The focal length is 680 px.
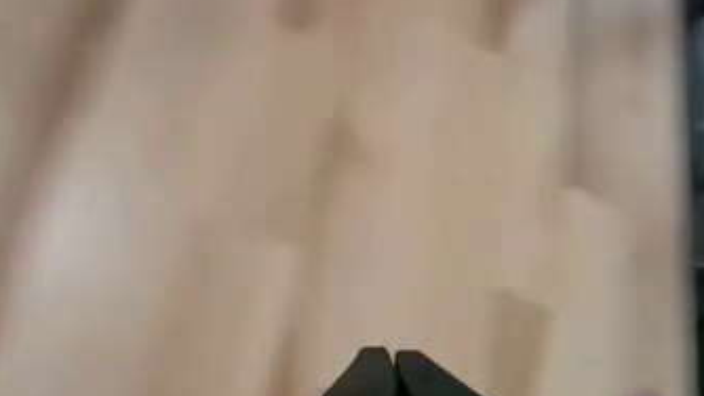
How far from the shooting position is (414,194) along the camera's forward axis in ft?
0.98

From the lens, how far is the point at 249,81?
10.86 inches

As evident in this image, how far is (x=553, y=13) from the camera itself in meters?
0.40

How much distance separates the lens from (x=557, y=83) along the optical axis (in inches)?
14.91

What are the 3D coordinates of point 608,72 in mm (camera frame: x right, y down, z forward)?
(148, -72, 407)

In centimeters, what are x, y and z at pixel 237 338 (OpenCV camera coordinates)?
(-4.0, 4.9, 23.3)

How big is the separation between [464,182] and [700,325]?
0.17 meters

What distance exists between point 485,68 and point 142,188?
192 mm

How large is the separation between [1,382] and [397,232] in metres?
0.16

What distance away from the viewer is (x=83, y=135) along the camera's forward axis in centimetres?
23.2

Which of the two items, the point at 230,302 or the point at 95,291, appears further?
the point at 230,302

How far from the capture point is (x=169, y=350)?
0.22 meters

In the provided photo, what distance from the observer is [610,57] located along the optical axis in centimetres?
41.2

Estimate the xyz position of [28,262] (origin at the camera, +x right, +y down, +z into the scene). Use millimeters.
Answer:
(-100, 20, 208)

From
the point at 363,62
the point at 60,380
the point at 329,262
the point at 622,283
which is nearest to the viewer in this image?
the point at 60,380

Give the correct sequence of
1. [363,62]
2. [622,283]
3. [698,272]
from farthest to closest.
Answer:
[698,272] → [622,283] → [363,62]

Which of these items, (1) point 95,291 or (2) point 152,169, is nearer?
(1) point 95,291

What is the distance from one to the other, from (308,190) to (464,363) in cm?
9.6

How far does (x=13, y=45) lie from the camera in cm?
23.2

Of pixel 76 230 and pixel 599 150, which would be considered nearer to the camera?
pixel 76 230

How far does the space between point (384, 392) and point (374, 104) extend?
231 mm

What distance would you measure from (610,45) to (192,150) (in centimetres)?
27.7

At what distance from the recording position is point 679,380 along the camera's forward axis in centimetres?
34.3
